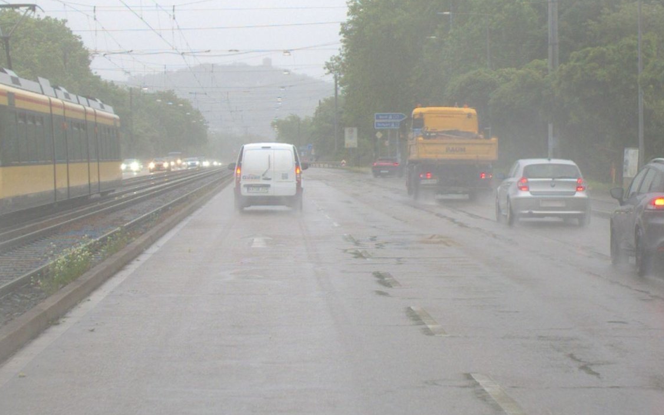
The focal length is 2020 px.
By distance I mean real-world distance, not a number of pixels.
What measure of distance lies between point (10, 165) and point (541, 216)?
35.8ft

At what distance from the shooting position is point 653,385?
13.4 metres

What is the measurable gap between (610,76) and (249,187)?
64.9ft

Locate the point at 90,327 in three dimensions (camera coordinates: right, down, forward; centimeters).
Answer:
(-207, 103, 1731)

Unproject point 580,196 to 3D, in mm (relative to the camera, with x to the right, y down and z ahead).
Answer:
(5096, -216, 41410)

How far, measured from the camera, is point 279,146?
5014 cm

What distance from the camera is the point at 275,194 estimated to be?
5001 centimetres

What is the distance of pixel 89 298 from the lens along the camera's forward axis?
1958 cm

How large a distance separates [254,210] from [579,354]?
3508 cm

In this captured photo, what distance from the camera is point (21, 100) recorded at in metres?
42.0

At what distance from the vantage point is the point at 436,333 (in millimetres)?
16741

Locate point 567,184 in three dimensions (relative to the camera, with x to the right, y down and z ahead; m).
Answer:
(4.85, -0.48, 41.51)

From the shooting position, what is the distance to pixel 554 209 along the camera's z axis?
1635 inches

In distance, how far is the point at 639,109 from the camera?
6699 centimetres

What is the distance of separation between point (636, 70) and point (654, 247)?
42.5 meters

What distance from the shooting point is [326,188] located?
50.3 m

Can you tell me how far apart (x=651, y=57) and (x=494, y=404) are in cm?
5465

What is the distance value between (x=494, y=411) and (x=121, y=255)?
50.0 feet
